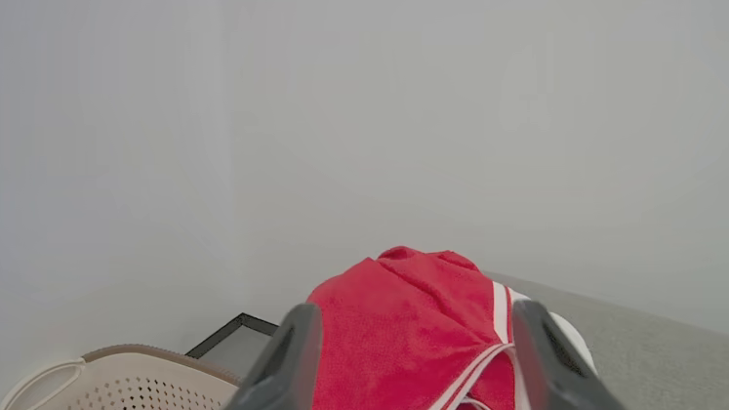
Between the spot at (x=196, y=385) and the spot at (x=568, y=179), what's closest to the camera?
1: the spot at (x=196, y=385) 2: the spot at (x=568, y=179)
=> 2
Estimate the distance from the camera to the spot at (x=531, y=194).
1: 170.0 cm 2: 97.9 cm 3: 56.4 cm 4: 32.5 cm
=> 3
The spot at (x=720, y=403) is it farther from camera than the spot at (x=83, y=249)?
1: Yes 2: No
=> 2
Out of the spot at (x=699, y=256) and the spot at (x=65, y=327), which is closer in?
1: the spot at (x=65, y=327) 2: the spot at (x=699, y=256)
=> 2
